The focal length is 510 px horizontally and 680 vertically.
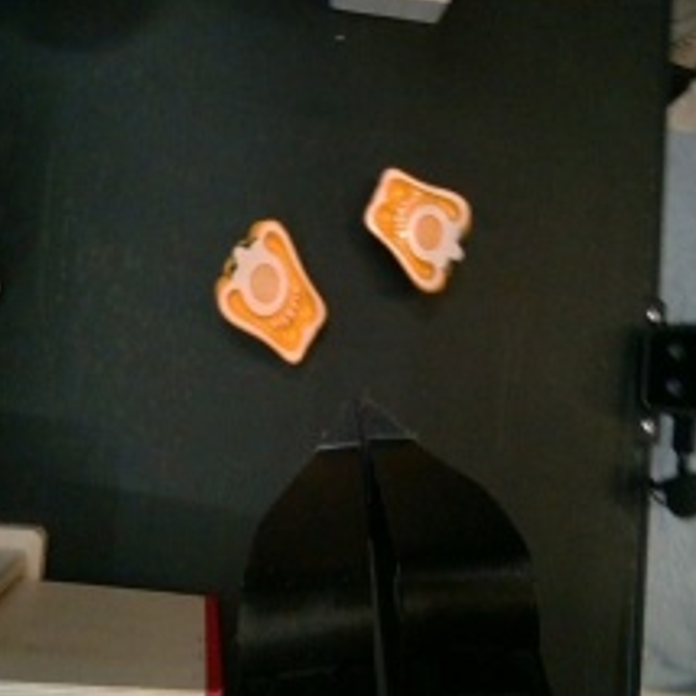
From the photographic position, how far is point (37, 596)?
0.246m

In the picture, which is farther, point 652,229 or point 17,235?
point 652,229

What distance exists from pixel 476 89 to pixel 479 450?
0.178m

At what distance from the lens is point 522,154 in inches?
13.39

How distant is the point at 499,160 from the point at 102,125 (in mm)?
244

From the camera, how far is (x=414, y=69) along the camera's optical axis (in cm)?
32.7

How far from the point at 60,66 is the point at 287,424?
19.9 cm

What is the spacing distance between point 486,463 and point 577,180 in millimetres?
159

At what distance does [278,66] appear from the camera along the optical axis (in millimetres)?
310

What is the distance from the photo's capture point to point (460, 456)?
328 mm

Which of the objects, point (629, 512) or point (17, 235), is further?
point (629, 512)

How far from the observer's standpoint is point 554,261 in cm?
34.4

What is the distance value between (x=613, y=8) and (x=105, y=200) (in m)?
0.352

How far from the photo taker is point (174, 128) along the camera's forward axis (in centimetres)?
29.7

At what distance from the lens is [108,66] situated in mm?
289

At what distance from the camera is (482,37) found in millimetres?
336

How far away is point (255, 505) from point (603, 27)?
0.339 metres

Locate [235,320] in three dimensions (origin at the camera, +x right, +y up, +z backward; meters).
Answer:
(-0.062, 0.011, -0.283)

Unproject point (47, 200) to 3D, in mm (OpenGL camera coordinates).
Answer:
(-167, 62, -282)

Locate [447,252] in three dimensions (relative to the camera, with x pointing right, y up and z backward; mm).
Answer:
(60, 43, -308)

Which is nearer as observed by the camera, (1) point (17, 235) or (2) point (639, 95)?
(1) point (17, 235)
